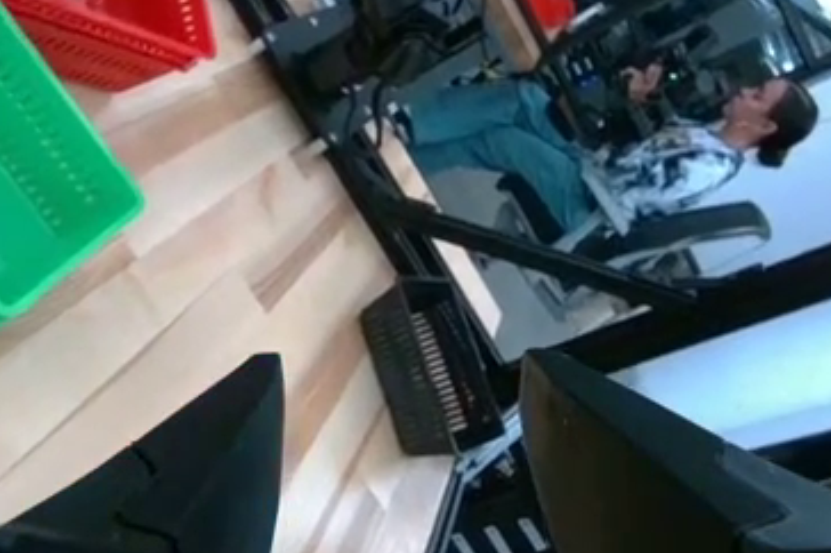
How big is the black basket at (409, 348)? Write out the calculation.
Physical size ≈ 16.1 cm
Opposite edges: (401, 282), (457, 451)
Size in pixels = √((457 - 401)² + (451 - 282)²) = 178 px
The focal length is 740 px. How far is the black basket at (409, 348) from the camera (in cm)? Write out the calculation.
Depth = focal length × physical size / size in pixels = 740 × 16.1 / 178 = 66.9 cm
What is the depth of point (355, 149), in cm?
73.8
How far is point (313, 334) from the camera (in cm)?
58.6
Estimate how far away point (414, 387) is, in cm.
61.9
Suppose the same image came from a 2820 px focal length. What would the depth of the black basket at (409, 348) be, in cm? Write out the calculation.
Depth = focal length × physical size / size in pixels = 2820 × 16.1 / 178 = 255.1 cm
